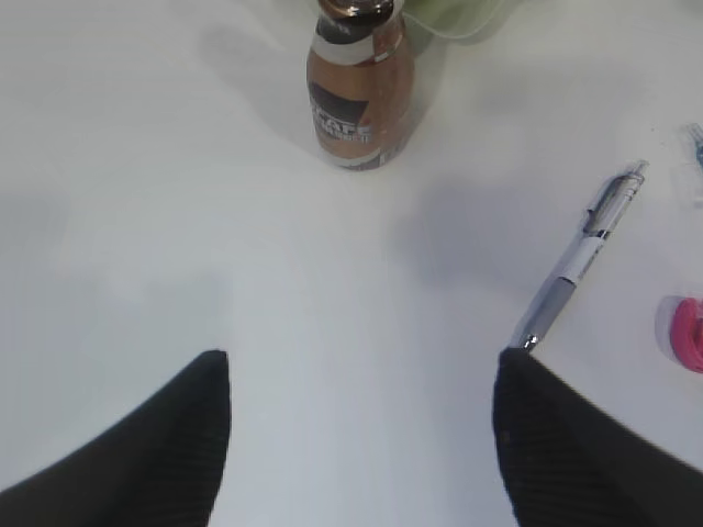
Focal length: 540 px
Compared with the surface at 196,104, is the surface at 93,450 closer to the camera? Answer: Yes.
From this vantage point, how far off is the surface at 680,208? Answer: 340 mm.
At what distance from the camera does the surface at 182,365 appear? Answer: 322 mm.
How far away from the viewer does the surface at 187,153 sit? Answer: 356 mm.
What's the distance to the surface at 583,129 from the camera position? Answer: 354 mm.
